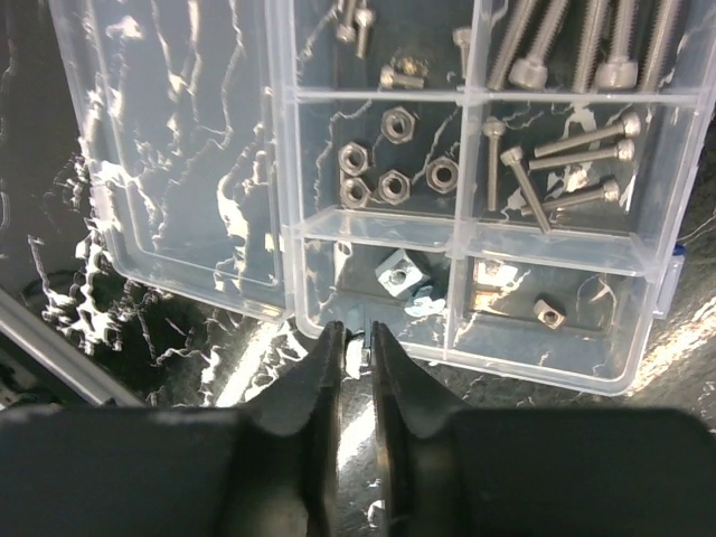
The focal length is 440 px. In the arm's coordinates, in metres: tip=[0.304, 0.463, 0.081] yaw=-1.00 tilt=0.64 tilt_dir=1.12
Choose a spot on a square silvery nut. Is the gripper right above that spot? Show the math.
Square silvery nut: at (398, 273)
Going straight down, the gripper lands at: (404, 276)
Error right in the picture ≈ -0.002 m
Error up in the picture ≈ 0.000 m
Picture right, in the arm's axes = (cos(yaw), sin(yaw)) = (cos(-1.00), sin(-1.00)) = (0.540, -0.841)
Picture up, in the arm's axes = (-sin(yaw), cos(yaw)) = (0.841, 0.540)
Move = error right * picture right + error up * picture up = -0.002 * (0.540, -0.841) + 0.000 * (0.841, 0.540) = (-0.001, 0.002) m
Goal = tip + move = (0.304, 0.463) + (-0.001, 0.002) = (0.303, 0.465) m
Distance to move = sqrt((-0.001)^2 + 0.002^2) = 0.002 m
Lined up (within 0.02 m)? 0.002 < 0.02, so yes
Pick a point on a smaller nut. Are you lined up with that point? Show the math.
Smaller nut: at (443, 168)
Going straight down, the gripper lands at: (404, 276)
Error right in the picture ≈ 0.016 m
Error up in the picture ≈ 0.048 m
Picture right, in the arm's axes = (cos(yaw), sin(yaw)) = (cos(-1.00), sin(-1.00)) = (0.540, -0.841)
Picture up, in the arm's axes = (-sin(yaw), cos(yaw)) = (0.841, 0.540)
Move = error right * picture right + error up * picture up = 0.016 * (0.540, -0.841) + 0.048 * (0.841, 0.540) = (0.049, 0.012) m
Goal = tip + move = (0.304, 0.463) + (0.049, 0.012) = (0.353, 0.475) m
Distance to move = sqrt(0.049^2 + 0.012^2) = 0.050 m
Lined up (within 0.02 m)? 0.050 >= 0.02, so no
